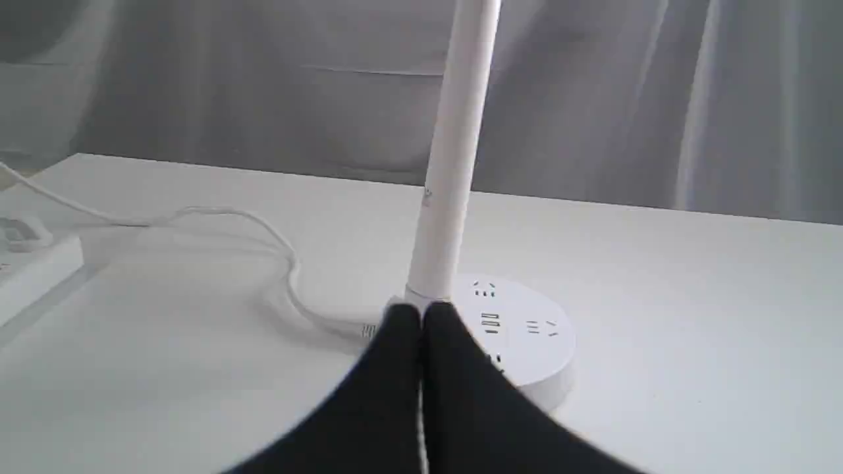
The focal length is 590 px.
How far do the fingertips need to slide left or right to match up with the lamp at column 451, row 164? Reply in plain English.

Something like 2.5 cm right.

